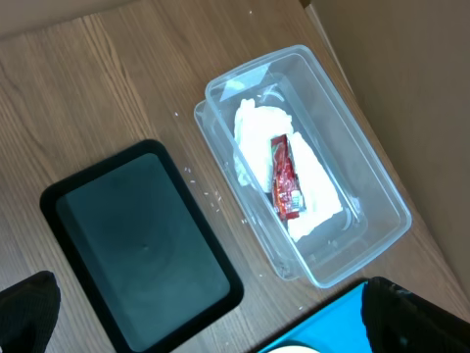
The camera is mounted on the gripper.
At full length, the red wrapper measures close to 5.0 in.
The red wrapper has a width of 1.5 in.
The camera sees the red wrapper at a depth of 19.6 in.
